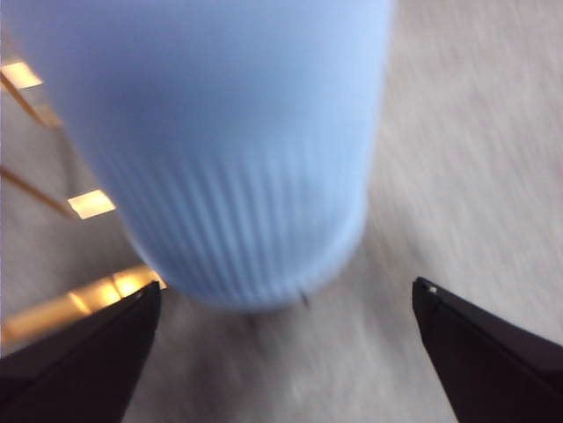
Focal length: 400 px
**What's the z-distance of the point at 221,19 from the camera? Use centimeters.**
6.5 cm.

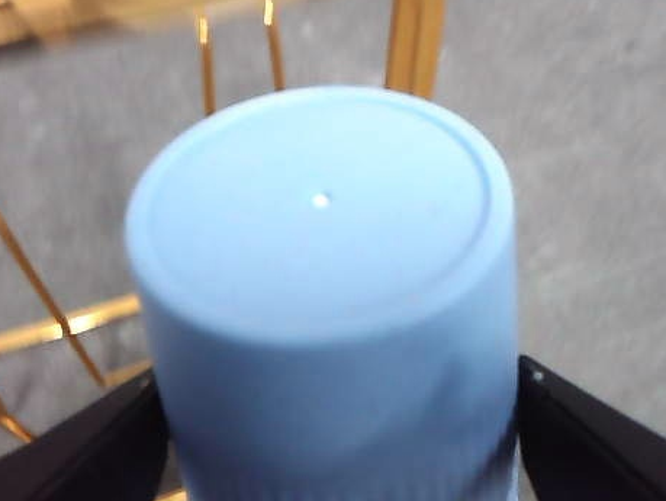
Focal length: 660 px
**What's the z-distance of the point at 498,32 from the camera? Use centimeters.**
42.3 cm.

